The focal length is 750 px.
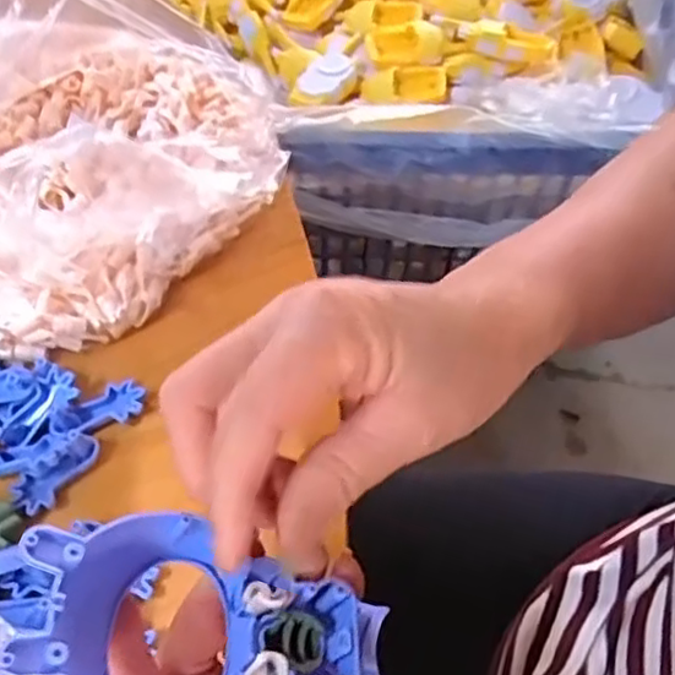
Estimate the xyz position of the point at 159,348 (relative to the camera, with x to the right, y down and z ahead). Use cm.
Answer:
(-8.2, 0.6, 33.8)

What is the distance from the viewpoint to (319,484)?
0.651ft

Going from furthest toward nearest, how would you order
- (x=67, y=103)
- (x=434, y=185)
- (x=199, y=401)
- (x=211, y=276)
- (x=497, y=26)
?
(x=497, y=26) → (x=434, y=185) → (x=67, y=103) → (x=211, y=276) → (x=199, y=401)

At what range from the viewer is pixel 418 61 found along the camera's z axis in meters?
1.061

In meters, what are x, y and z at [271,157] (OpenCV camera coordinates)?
(-0.033, -0.085, 0.364)

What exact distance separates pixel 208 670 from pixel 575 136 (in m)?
0.786

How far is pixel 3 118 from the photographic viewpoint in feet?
1.251

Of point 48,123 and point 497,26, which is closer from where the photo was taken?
point 48,123

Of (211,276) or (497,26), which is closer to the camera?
(211,276)

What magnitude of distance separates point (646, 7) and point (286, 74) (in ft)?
1.637

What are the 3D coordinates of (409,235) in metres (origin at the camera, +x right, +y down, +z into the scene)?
(0.084, -0.118, 0.907)

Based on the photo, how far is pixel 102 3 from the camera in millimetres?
376

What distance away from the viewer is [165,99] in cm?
39.5

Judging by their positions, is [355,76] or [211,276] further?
[355,76]

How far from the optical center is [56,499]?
0.291m

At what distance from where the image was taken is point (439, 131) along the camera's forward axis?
87.5cm

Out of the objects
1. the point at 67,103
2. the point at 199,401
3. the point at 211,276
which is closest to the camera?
the point at 199,401

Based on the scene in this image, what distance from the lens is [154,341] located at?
338mm

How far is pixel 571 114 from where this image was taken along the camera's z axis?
905mm

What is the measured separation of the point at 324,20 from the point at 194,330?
93.8cm

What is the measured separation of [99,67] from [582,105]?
696mm

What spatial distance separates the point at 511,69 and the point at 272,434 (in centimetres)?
97.1

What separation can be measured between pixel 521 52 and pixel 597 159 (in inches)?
9.60
